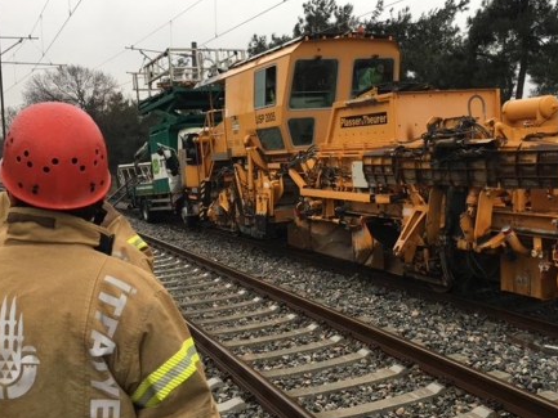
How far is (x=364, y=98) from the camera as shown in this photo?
29.0ft

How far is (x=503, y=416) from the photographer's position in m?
4.20

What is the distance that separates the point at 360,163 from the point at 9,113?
5383 centimetres

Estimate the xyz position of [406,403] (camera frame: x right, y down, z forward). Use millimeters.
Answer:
(922, 1408, 4525)

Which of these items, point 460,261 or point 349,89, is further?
point 349,89

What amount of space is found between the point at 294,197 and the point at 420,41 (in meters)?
20.4

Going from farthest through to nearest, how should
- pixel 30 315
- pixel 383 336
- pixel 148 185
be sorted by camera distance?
pixel 148 185 → pixel 383 336 → pixel 30 315

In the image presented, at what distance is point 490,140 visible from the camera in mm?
5946

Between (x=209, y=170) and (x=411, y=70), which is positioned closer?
(x=209, y=170)

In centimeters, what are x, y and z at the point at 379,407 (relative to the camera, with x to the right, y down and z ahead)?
(71, 141, 446)

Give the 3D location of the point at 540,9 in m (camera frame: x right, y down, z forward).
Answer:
(10.71, -8.19, 25.77)

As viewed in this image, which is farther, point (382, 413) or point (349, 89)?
point (349, 89)

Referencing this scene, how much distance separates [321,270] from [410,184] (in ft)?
9.38

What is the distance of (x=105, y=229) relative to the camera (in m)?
1.73

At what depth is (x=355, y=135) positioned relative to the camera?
9223 millimetres

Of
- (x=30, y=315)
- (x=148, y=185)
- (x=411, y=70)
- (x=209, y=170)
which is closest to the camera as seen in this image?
(x=30, y=315)

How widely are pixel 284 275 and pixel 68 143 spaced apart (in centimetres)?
811

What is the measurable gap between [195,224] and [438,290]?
10570 millimetres

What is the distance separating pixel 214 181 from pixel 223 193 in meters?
0.76

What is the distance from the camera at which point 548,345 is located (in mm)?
5514

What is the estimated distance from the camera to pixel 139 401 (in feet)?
5.06

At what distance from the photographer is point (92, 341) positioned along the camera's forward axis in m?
1.48

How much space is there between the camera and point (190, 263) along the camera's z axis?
1105cm
